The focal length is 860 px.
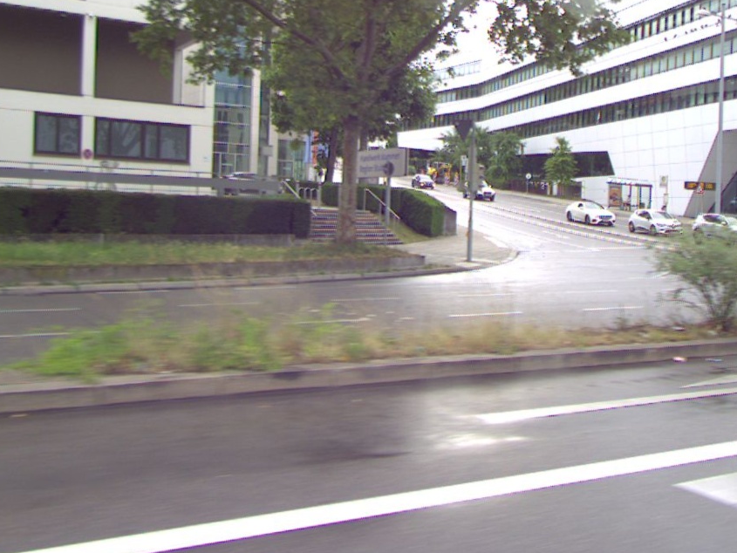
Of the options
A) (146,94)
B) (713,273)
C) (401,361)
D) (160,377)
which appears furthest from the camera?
(146,94)

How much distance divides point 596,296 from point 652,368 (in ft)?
26.7

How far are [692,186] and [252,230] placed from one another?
4546 cm

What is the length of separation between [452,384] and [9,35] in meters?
32.1

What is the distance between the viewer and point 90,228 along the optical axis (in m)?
25.6

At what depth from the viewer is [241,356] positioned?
7.76 meters

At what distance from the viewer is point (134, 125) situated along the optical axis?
3586cm

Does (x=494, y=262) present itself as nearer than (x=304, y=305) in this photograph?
No

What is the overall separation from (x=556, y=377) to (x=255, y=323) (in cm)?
311

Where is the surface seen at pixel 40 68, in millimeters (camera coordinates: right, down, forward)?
(-13538, -8277, 35386)

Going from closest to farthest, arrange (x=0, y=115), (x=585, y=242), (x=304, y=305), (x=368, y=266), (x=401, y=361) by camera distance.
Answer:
1. (x=401, y=361)
2. (x=304, y=305)
3. (x=368, y=266)
4. (x=0, y=115)
5. (x=585, y=242)

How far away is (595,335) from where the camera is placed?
393 inches

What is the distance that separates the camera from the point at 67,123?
113 ft

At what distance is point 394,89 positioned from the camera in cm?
4580

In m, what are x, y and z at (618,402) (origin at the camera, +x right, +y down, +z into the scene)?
(2.17, 1.04, 7.45)

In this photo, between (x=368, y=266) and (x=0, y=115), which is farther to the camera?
(x=0, y=115)

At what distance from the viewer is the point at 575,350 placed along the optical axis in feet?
30.6

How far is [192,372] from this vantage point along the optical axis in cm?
739

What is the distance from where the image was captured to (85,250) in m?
19.4

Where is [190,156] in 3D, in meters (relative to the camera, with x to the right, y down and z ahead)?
(-7.68, -4.98, 37.05)

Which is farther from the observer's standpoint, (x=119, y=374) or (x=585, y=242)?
(x=585, y=242)

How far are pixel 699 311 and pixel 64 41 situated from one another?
31.5 meters

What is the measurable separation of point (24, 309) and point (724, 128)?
70358mm
